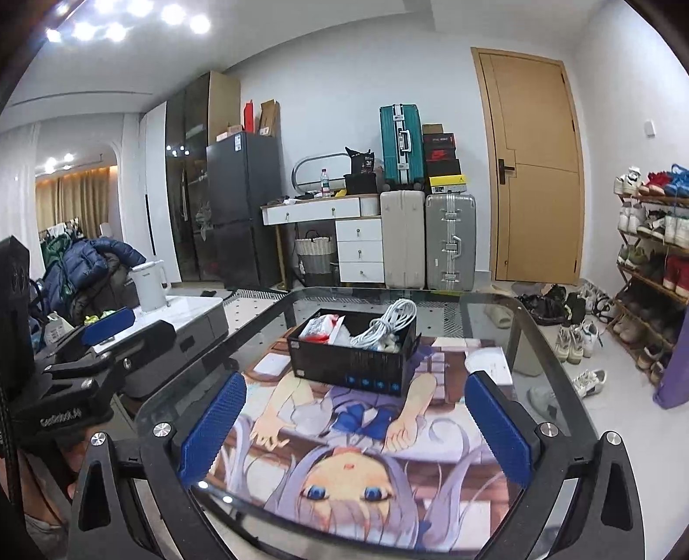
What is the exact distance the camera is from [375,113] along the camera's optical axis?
2.002 metres

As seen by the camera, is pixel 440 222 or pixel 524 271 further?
pixel 524 271

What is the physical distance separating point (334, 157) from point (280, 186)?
61.1 centimetres

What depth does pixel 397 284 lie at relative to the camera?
1.924m

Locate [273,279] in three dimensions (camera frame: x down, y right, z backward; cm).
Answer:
(-0.9, -64.7, -238.8)

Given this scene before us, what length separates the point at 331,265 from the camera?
2142mm

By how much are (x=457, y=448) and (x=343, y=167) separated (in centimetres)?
225.9

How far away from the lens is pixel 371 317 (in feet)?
1.483

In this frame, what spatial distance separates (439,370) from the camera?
0.389m

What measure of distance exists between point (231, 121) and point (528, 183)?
9.563ft

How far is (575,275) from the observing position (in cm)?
177.1

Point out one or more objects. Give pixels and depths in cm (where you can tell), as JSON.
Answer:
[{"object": "coiled white cable", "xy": [387, 324]}, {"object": "white kettle", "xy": [149, 285], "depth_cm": 105.7}, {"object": "marble-topped side table", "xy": [199, 311], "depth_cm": 99.8}, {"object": "black open box", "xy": [354, 354], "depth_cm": 35.0}, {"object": "shoe rack", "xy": [648, 267]}, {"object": "red-and-white packet", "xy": [319, 326], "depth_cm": 39.6}]

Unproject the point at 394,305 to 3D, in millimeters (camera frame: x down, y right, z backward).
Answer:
(38, 75, -398)

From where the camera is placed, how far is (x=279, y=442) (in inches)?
10.87

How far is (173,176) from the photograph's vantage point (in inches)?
94.89

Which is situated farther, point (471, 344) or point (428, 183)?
point (428, 183)

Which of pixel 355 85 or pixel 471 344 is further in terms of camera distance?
pixel 355 85

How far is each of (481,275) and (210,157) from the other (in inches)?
105.87
